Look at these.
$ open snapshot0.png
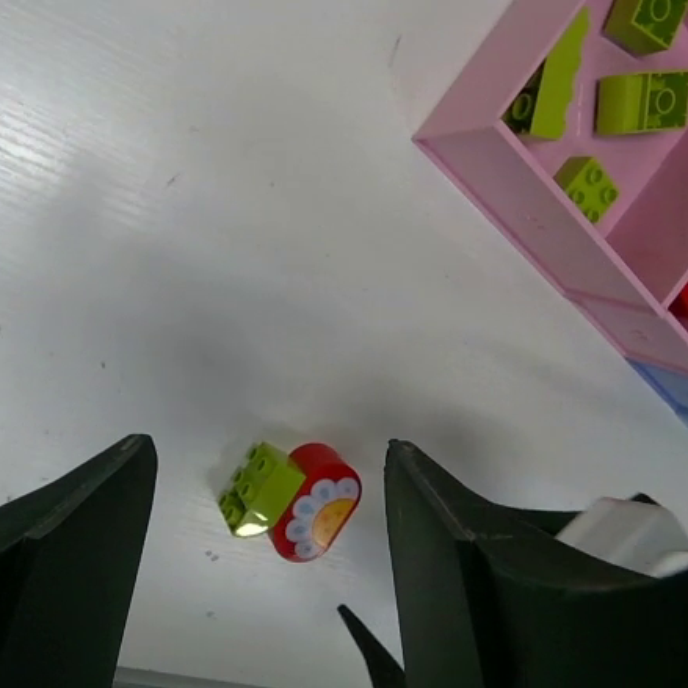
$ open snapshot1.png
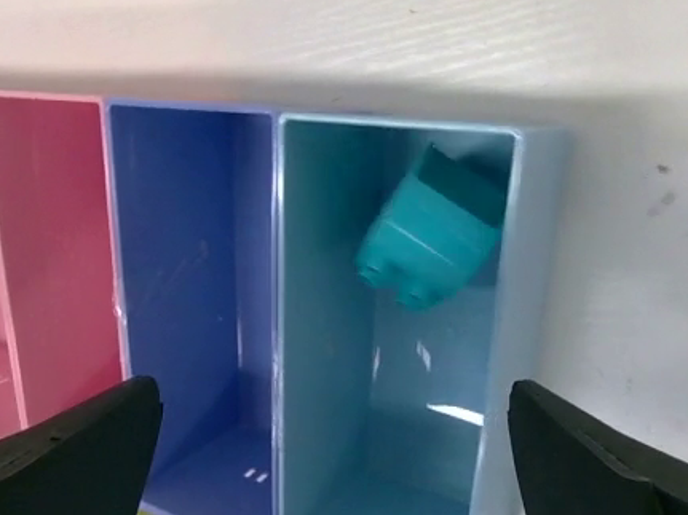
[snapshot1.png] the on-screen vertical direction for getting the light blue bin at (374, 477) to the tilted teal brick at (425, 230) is up
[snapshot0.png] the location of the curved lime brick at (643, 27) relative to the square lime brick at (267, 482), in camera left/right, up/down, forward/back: 20.9 cm to the right, 25.1 cm up and 1.2 cm forward
